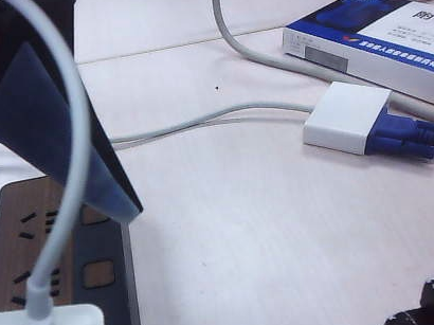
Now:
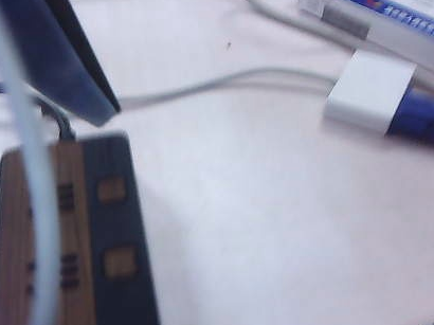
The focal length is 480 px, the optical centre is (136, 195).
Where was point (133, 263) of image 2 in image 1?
[111, 273]
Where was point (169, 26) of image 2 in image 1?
[164, 77]
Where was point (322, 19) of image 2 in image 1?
[305, 60]
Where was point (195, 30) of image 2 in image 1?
[187, 77]
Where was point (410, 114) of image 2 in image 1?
[384, 134]
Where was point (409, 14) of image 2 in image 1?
[382, 46]
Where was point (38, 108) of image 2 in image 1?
hidden
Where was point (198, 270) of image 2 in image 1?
[180, 285]
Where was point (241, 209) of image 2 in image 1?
[223, 228]
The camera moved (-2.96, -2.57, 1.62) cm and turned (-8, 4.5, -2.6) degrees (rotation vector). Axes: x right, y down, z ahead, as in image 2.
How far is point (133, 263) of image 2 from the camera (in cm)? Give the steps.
Match in image 1: (111, 273)
Lens distortion: small
With the camera's turn undone = (111, 273) rotated by (8, -4.5, 2.6) degrees = (71, 204)
Shift in x = 71 - 133 = -62 px
Pixels from centre = 71 - 136 = -65 px
Depth = (focal length · move right - pixels from centre · move ahead) / shift = (480 · (-2.96) - (-65) · 1.62) / (-62) = (-1420.8 - (-105.3)) / (-62) = -1315.5 / (-62) = 21.2 cm
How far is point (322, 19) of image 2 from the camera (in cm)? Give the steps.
Match in image 1: (305, 60)
Lens distortion: small
With the camera's turn undone = (305, 60) rotated by (8, -4.5, 2.6) degrees = (278, -4)
Shift in x = 278 - 322 = -44 px
Pixels from centre = 278 - 136 = 142 px
Depth = (focal length · move right - pixels from centre · move ahead) / shift = (480 · (-2.96) - 142 · 1.62) / (-44) = (-1420.8 - 230.04) / (-44) = -1650.84 / (-44) = 37.5 cm
